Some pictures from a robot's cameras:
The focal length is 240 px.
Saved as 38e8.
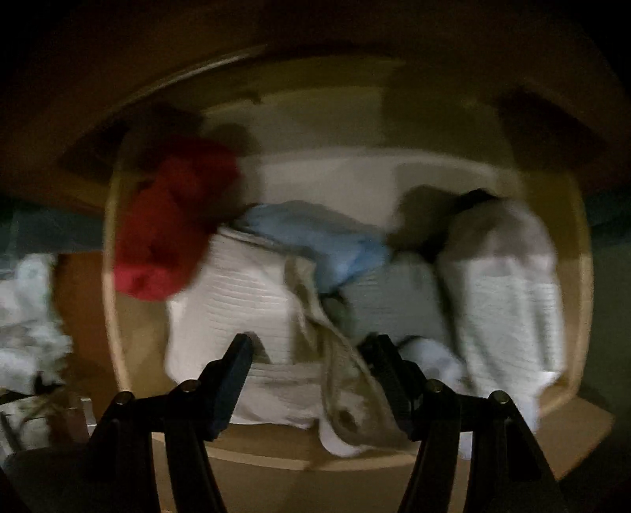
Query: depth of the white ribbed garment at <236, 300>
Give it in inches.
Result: 5in
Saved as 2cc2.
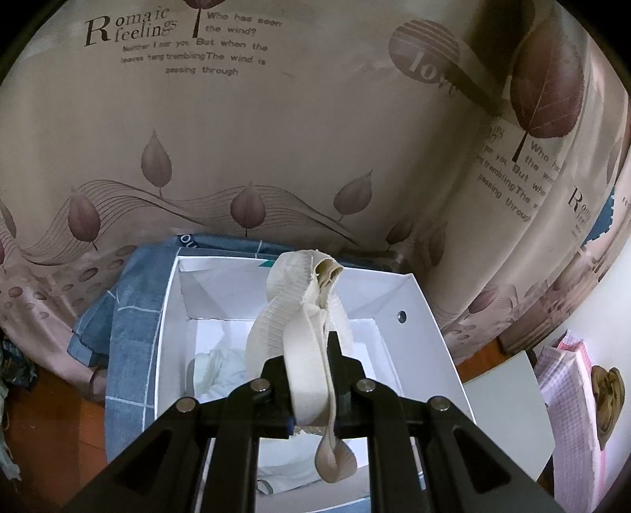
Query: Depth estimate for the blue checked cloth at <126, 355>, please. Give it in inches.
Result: 9in
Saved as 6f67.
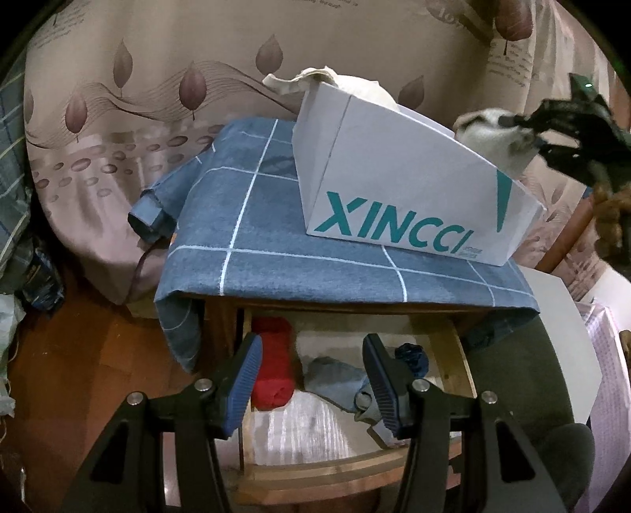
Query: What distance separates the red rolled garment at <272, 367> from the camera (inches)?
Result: 11in
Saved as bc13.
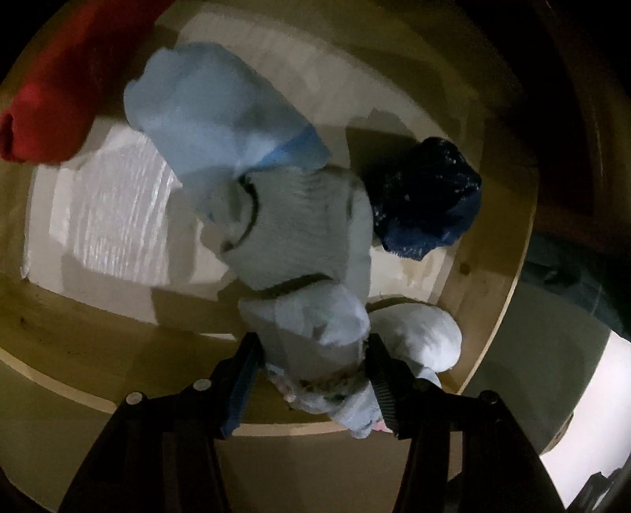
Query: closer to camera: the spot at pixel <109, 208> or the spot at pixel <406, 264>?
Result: The spot at pixel <109, 208>
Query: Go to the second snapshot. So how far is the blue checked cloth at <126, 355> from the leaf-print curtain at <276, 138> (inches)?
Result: 13in
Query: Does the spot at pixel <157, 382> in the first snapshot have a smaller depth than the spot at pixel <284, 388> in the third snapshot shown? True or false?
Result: True
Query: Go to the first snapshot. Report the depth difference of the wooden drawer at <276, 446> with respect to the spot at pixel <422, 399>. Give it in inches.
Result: 2in
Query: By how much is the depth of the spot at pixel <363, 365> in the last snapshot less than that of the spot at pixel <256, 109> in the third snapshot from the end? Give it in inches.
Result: 5in
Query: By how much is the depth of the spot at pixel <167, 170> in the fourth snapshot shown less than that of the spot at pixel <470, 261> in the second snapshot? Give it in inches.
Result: 7in
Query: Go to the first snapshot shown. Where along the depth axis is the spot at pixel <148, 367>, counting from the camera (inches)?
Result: 6in
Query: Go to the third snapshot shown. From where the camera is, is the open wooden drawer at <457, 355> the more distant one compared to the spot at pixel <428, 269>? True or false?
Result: True
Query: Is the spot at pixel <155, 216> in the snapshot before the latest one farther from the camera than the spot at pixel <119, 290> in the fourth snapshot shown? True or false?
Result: True
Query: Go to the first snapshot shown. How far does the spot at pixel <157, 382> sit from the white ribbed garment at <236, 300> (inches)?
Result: 5in
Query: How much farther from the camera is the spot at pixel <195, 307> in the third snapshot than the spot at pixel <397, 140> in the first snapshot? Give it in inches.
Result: 3in
